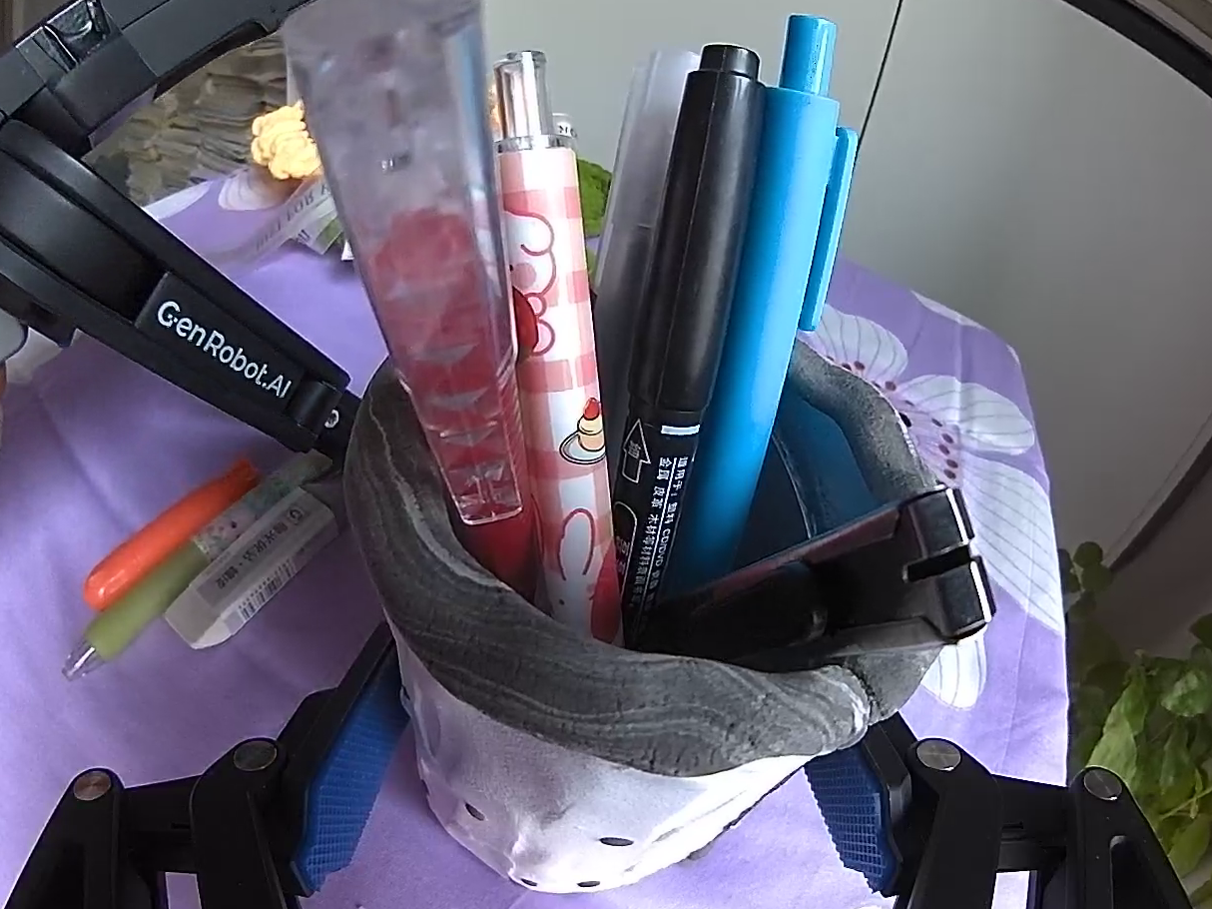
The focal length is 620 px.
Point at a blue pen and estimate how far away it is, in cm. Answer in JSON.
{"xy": [806, 158], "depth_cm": 6.5}
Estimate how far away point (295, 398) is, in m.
0.103
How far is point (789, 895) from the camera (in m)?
0.111
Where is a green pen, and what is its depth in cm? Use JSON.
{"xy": [113, 631], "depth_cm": 12.1}
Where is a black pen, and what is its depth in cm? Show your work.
Position in the image: (679, 338)
Opposite edges: (633, 335), (720, 355)
Apparent size = √((720 − 633)² + (355 − 335)²) = 89 px
True size ≈ 1.2 cm
Depth = focal length × true size ÷ apparent size = 620 × 1.2 ÷ 89 = 8.4 cm
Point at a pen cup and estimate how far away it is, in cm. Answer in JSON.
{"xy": [662, 762], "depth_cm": 4.3}
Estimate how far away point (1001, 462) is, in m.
0.254
